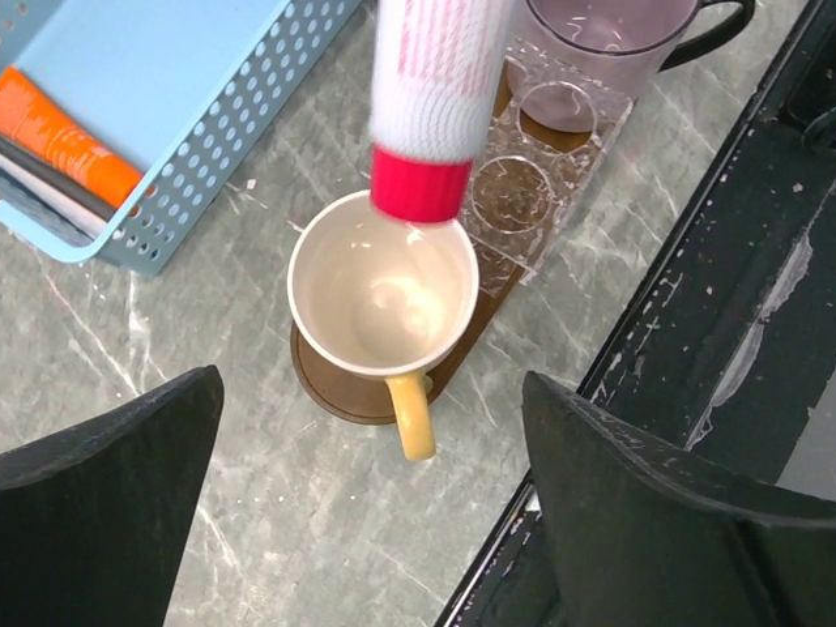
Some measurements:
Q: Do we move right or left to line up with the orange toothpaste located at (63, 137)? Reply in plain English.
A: In the photo, the orange toothpaste located at (63, 137) is found to the left of the gripper.
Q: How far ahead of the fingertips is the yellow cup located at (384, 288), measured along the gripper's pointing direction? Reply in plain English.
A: In the gripper's forward direction, the gap from the tips to the yellow cup located at (384, 288) measures 11.7 centimetres.
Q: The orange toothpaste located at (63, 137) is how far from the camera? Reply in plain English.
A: From where the picture was taken, the orange toothpaste located at (63, 137) is about 37.0 centimetres away.
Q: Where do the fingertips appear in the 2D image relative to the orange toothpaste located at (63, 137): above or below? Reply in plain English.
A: The fingertips appear below the orange toothpaste located at (63, 137) in the 2D image.
